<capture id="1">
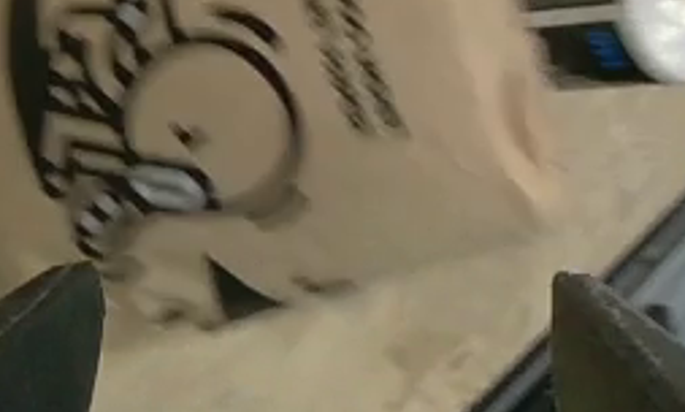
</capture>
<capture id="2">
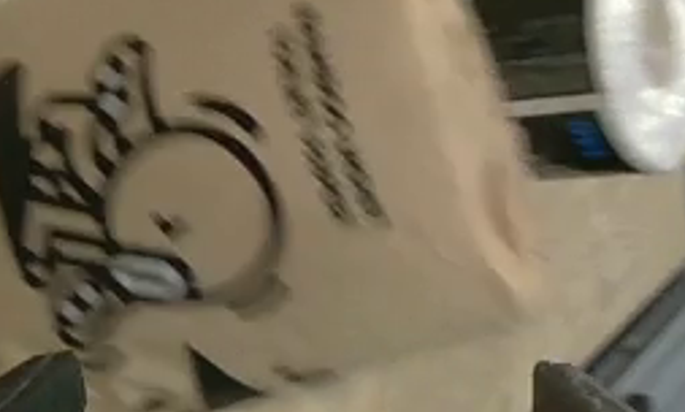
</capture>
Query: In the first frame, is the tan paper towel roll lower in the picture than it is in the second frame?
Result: no
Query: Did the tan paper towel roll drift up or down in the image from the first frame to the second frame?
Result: down
